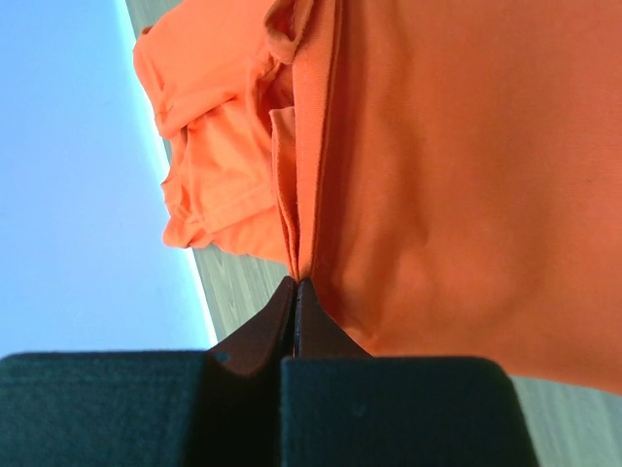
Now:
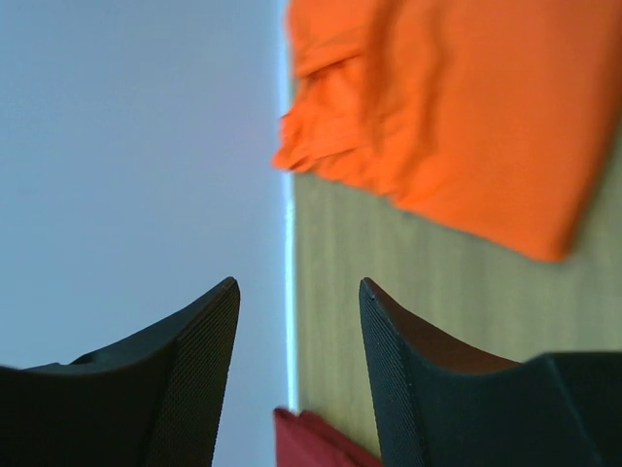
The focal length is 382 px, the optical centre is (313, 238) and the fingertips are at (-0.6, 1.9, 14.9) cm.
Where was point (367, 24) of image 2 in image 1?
[239, 58]
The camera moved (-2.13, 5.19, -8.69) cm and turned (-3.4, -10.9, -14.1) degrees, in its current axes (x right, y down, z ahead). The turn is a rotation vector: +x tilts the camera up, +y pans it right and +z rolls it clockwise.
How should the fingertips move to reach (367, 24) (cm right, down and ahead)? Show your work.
In image 1: (239, 58)
Lens distortion: too large to triangulate
Depth: about 32.0 cm
Right of the camera: about 4.6 cm
Down from the camera: about -18.1 cm
Offset = (right, down, depth) - fingertips = (4.6, -18.1, 32.0) - (-0.6, 1.9, 14.9) = (5.2, -20.0, 17.1) cm
Between the fingers? no
